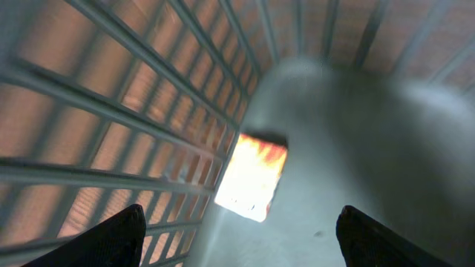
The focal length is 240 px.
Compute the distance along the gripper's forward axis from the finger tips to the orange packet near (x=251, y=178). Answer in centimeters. 12.4
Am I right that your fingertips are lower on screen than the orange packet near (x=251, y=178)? yes
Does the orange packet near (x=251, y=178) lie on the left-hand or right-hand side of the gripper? right
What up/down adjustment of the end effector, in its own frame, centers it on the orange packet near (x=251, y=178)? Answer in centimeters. 7.1 down
